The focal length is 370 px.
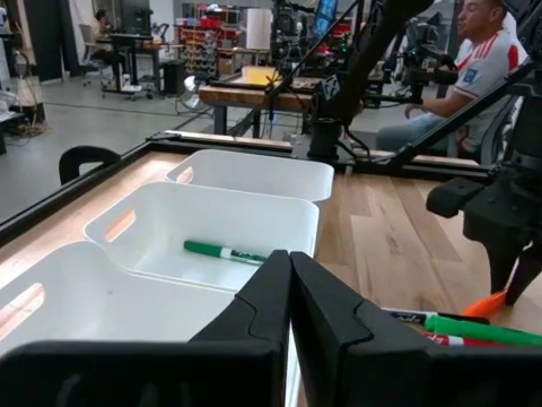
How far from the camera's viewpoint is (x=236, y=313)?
6.7 centimetres

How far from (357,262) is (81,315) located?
295 mm

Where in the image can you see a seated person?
(474, 57)

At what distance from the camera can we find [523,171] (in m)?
0.322

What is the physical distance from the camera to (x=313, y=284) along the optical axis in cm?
8.3

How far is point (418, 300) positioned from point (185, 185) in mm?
274

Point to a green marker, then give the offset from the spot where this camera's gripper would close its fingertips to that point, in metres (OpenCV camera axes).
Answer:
(226, 251), offset (-0.058, 0.034, 0.303)

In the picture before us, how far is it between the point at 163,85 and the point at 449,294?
4572mm

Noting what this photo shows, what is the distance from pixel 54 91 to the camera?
501.7cm

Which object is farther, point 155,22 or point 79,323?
point 155,22

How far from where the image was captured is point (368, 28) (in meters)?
0.554

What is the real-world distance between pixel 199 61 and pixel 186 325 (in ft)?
14.220

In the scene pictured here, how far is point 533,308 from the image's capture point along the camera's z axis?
0.377 meters

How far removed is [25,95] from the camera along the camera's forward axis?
3.488 meters

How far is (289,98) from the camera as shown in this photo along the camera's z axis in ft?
5.502

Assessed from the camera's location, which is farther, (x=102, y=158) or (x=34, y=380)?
(x=102, y=158)

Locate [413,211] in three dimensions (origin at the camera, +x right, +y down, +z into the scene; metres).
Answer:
(0.225, 0.013, 0.581)

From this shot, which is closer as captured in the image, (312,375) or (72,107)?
(312,375)

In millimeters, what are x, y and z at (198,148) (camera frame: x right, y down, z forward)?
(-152, -114, 761)
